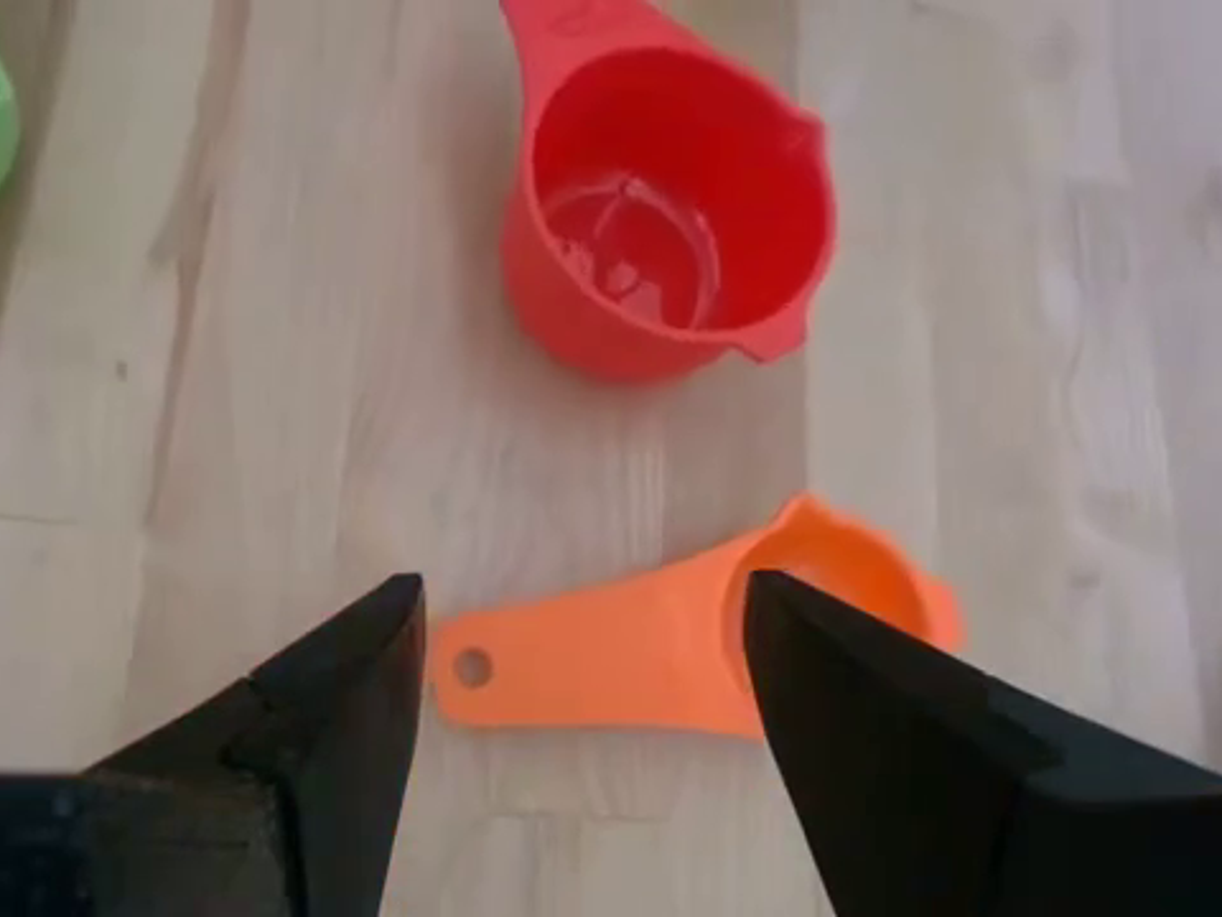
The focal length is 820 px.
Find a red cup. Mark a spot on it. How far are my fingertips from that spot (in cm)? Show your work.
Where the fingertips would meet: pixel (584, 601), depth ≈ 10.9 cm
Red cup: pixel (670, 199), depth ≈ 25.6 cm
Ahead = object depth - fingertip depth = 25.6 - 10.9 = 14.7 cm
Right of the fingertips ≈ 4.2 cm
Down from the fingertips ≈ -10.0 cm
Total distance = √(ahead² + right² + down²) = √(14.7² + 4.2² + (-10.0)²) = 18.3 cm
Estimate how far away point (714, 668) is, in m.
0.204
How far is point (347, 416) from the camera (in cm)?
22.9
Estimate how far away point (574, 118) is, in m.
0.226
